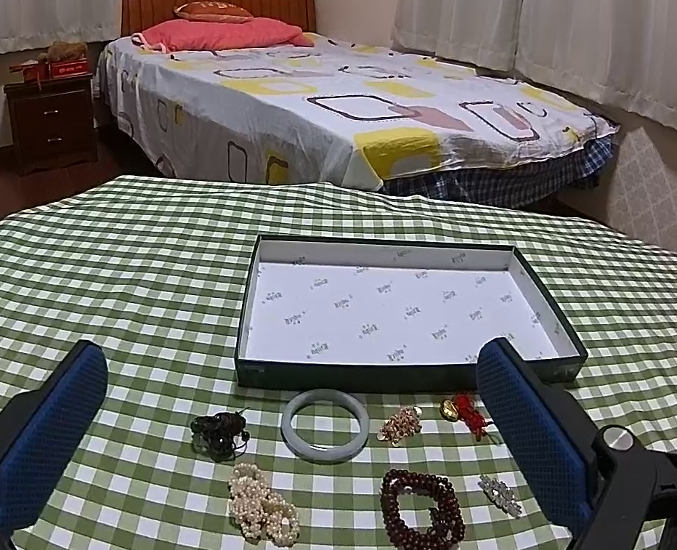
> Need to know the nearer one: pixel (103, 155) or pixel (551, 248).
Pixel (551, 248).
> As seen in the photo, which lies farther from the camera: pixel (200, 530) or pixel (70, 32)?
Pixel (70, 32).
> How far does the camera sit from pixel (383, 324)?
0.46 m.
> Tell me how far it is between pixel (33, 60) and pixel (551, 248).
2.45 m.
> How far does the camera sit from pixel (33, 60)?
1.73 m.
